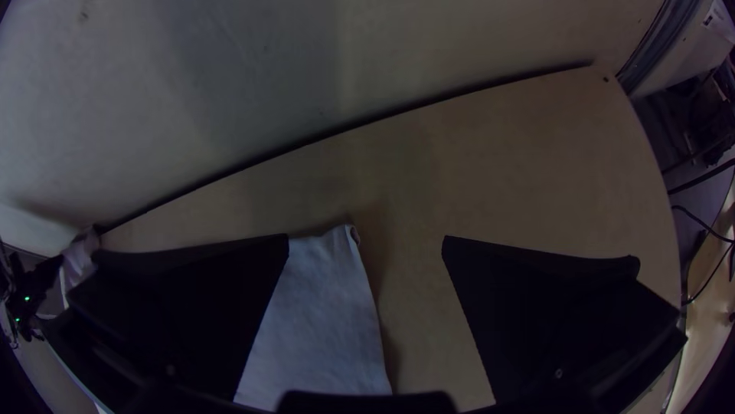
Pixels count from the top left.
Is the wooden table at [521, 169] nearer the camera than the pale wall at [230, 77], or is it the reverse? the pale wall
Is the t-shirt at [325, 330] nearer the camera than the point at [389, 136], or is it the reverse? the t-shirt at [325, 330]
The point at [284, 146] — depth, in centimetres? 22.4 centimetres
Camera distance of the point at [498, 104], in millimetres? 186 millimetres
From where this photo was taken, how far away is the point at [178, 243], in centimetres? 20.8 centimetres
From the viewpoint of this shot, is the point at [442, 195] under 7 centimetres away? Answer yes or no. no
